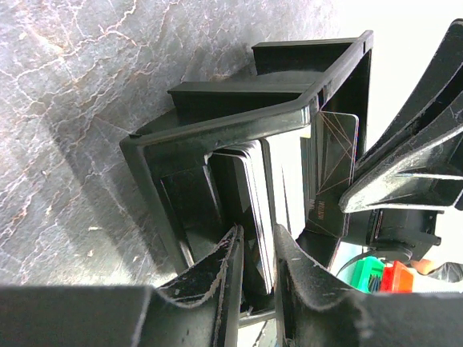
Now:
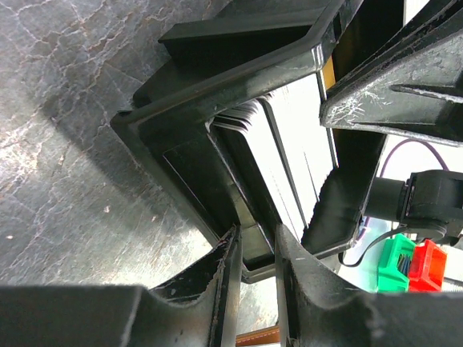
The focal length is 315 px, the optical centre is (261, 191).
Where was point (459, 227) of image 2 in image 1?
[424, 251]
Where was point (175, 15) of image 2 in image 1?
[161, 68]
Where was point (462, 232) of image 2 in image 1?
[425, 257]
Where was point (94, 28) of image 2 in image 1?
[86, 86]
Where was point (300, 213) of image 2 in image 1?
hidden
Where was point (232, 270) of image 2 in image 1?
on the gripper
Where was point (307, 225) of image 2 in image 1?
hidden
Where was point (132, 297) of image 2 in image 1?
on the gripper
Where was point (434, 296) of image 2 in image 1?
on the gripper
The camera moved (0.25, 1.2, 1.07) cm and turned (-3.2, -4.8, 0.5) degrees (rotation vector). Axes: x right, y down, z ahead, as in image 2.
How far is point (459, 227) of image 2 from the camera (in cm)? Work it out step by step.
Match in image 1: (424, 251)
Lens distortion: small
Without the rotation = (424, 251) rotated by (3.2, 4.8, -0.5) degrees = (458, 234)
Disparity in y = 234 − 227 = 7 px, too small to triangulate
Depth by eye ≈ 39.5 cm
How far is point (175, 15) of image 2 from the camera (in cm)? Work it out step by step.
Match in image 1: (161, 68)
Lens distortion: small
Without the rotation = (161, 68) rotated by (3.2, 4.8, -0.5) degrees = (186, 51)
Disparity in y = 51 − 15 = 36 px
Pixels from centre = 51 − 191 = -140 px
Depth = (focal length × move down − pixels from centre × move ahead) ÷ disparity = (315 × 1.2 − (-140) × 1.07) ÷ 36 = (378 − (-149.8)) ÷ 36 = 527.8 ÷ 36 = 14.7 cm
